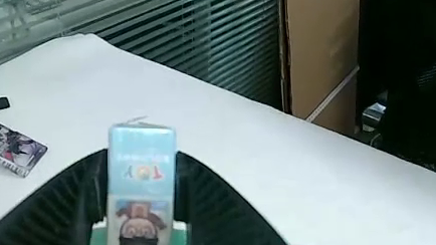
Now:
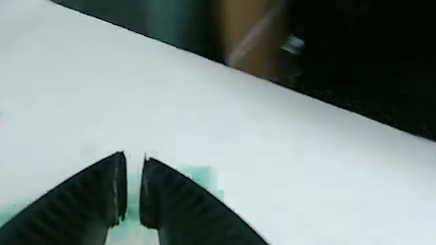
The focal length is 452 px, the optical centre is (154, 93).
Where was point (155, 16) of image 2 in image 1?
[213, 75]
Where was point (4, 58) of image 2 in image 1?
[61, 95]
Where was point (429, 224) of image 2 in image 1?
out of view
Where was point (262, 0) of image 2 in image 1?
[326, 68]
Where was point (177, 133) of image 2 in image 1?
[246, 183]
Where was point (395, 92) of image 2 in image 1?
out of view
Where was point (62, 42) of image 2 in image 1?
[122, 83]
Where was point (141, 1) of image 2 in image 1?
[200, 59]
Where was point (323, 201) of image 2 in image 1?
out of view
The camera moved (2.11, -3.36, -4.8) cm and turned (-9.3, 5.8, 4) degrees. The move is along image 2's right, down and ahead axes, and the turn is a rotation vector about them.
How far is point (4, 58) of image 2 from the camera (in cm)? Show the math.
In image 1: (61, 95)
Lens distortion: small
With the camera's turn undone = (61, 95) rotated by (9.3, -5.8, -4) degrees = (8, 29)
Disparity in y = 29 - 58 = -29 px
Pixels from centre = 29 - 93 = -64 px
Depth = (focal length * move down - pixels from centre * move ahead) / disparity = (452 * (-3.36) - (-64) * (-4.8)) / (-29) = (-1518.72 - 307.2) / (-29) = -1825.92 / (-29) = 63.0 cm
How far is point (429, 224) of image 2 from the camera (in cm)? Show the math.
In image 1: out of view, so can't triangulate
Estimated depth ~ 39.5 cm
